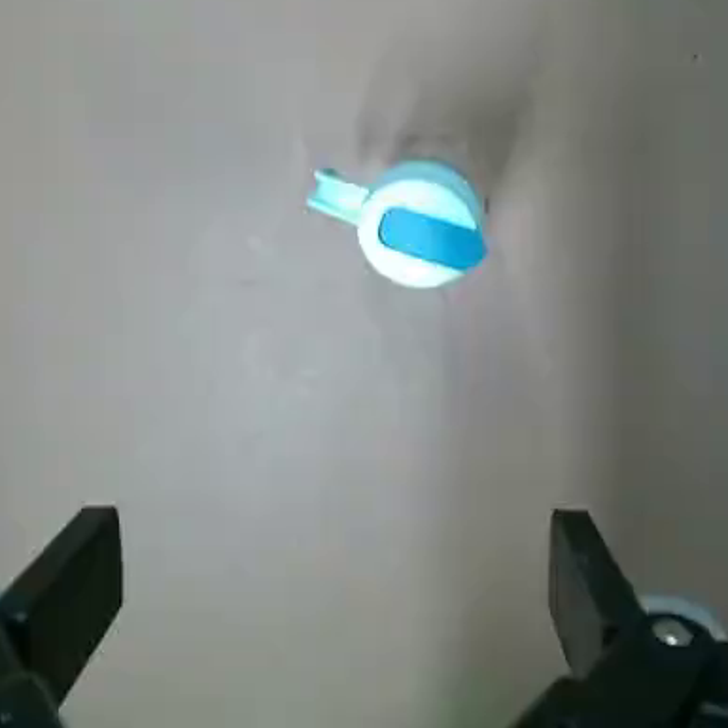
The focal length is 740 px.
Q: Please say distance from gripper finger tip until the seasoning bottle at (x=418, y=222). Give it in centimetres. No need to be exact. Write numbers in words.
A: twenty-two centimetres
